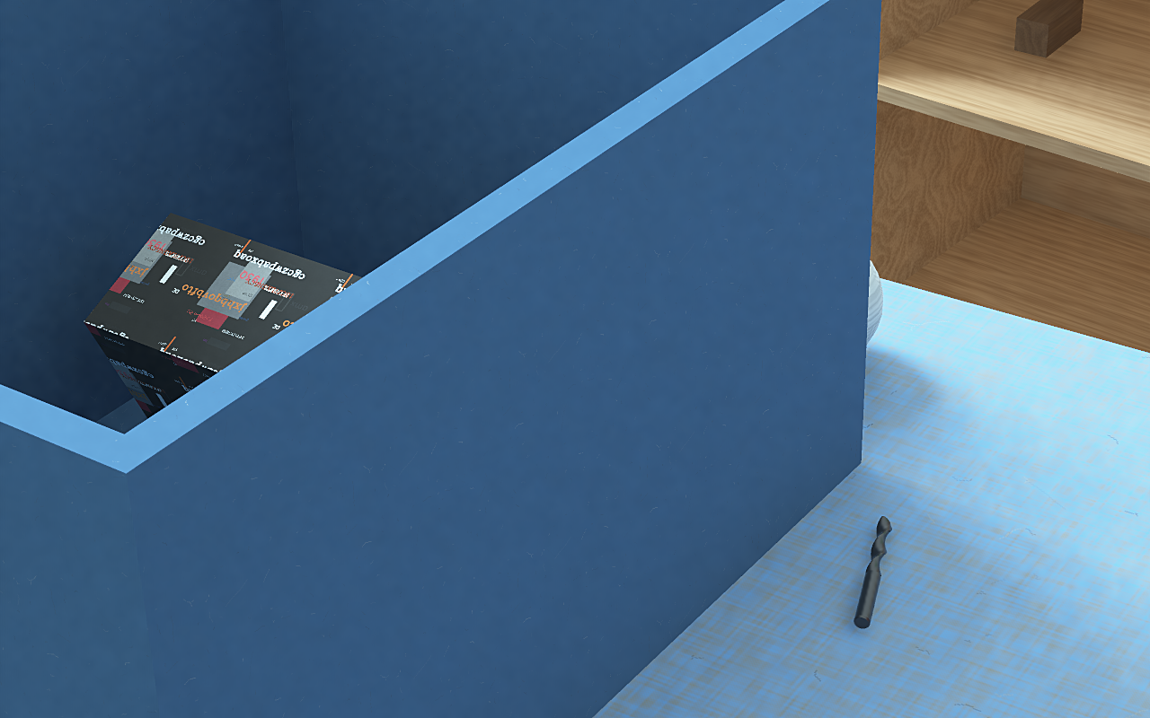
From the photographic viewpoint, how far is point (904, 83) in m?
2.060

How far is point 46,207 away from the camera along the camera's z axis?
1.005 metres

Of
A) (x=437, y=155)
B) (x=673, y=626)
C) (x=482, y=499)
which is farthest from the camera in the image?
(x=437, y=155)

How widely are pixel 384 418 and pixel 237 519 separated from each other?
0.065 metres

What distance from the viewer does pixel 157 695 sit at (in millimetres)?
678

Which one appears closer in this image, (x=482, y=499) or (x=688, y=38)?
(x=482, y=499)

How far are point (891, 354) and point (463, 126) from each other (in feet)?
0.707

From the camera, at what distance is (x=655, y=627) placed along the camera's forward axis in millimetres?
917

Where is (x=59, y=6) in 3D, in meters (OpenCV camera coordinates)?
(-0.202, -0.138, 0.979)

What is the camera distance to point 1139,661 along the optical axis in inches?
36.07

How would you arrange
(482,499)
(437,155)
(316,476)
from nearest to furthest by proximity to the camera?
(316,476) < (482,499) < (437,155)

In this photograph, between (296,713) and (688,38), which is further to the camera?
(688,38)

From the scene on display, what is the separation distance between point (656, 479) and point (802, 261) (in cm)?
10.8

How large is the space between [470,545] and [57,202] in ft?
1.001

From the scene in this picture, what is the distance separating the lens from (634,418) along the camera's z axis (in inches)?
33.81

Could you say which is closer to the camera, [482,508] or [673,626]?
[482,508]

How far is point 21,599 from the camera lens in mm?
696

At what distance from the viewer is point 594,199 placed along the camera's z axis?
795 millimetres

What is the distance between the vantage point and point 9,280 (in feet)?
3.278

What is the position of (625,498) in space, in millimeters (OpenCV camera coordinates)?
(18, 49, 870)

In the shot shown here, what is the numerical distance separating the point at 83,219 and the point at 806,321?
0.302 metres

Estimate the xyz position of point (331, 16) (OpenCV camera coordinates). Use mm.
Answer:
(-105, -148, 1077)

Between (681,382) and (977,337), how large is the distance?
0.909 feet
